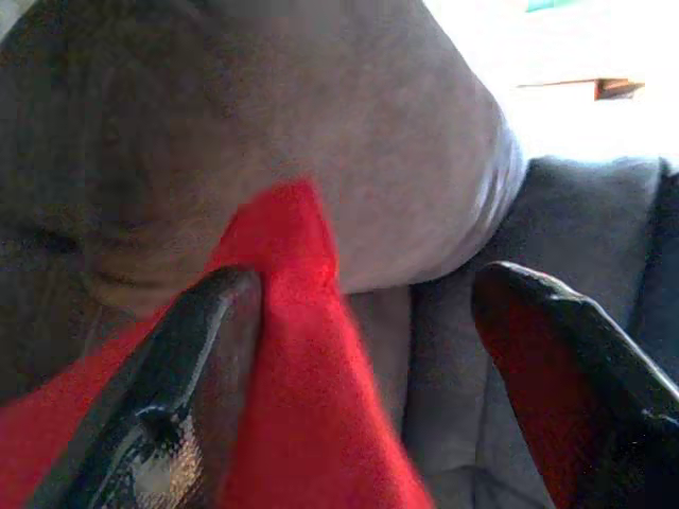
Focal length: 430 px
Q: How far into the scene is pixel (516, 393), counting from the camera? Round it. Spell it out.
A: Eight centimetres
Q: Judging from the image, how far is pixel (516, 393) from pixel (275, 294)? Round it. Spell it out.
A: Six centimetres
Q: From where this photo was taken, how far away is pixel (388, 136)? Round it. Spell it out.
A: Thirty-one centimetres
Q: Camera-wise, pixel (275, 294) or pixel (543, 402), which is closer?
A: Pixel (543, 402)
Q: the depth at pixel (406, 252)? Round it. Spell it out.
A: Forty-three centimetres
Q: Where along the depth axis is pixel (292, 257), counting from the camera? Round it. Spell it out.
A: Eleven centimetres
Q: Any idea how far pixel (406, 252) is from pixel (388, 136)? Round it. Spell it out.
A: Fifteen centimetres
Q: distance camera pixel (236, 415)
Round it. Spell it out.
A: Eight centimetres
